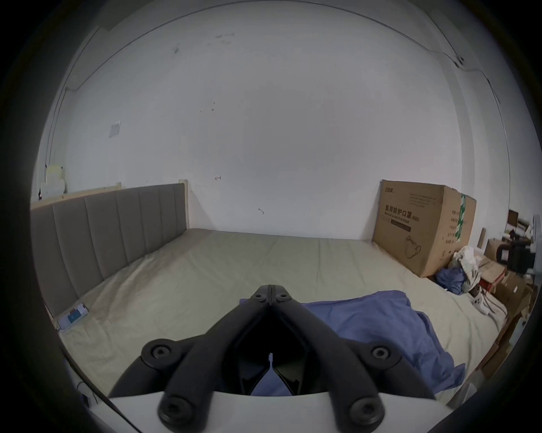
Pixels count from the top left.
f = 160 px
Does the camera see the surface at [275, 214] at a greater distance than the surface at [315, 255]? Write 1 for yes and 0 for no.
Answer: 1
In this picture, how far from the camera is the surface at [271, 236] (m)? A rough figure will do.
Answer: 1.11
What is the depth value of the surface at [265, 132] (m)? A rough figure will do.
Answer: 1.03
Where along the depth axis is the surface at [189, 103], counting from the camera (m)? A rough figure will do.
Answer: 0.98
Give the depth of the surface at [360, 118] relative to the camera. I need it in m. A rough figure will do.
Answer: 0.96
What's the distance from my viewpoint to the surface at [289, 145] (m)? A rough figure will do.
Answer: 1.05
